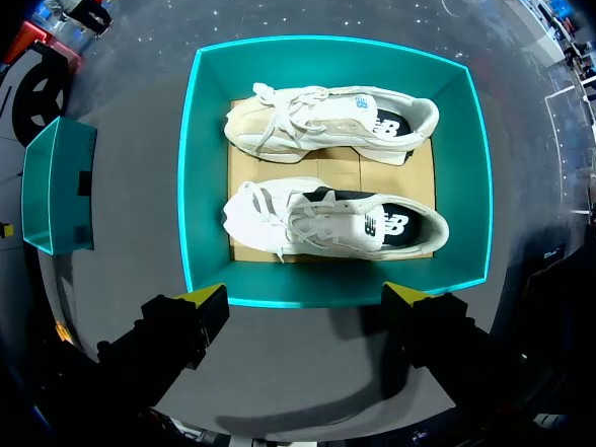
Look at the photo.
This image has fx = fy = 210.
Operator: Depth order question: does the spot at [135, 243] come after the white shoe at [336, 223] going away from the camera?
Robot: Yes.
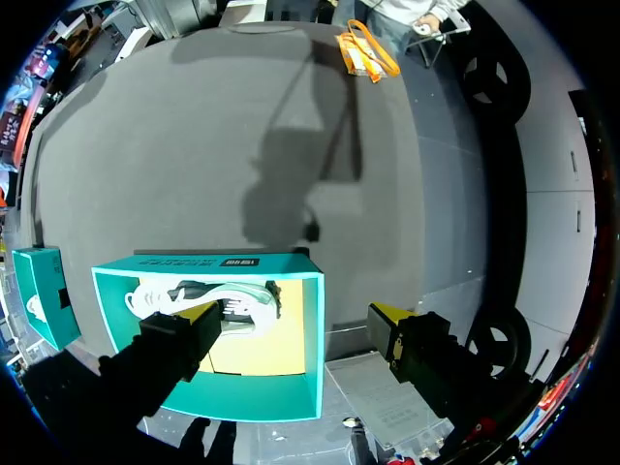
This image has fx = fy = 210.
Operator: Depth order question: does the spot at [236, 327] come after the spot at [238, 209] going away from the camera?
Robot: No.
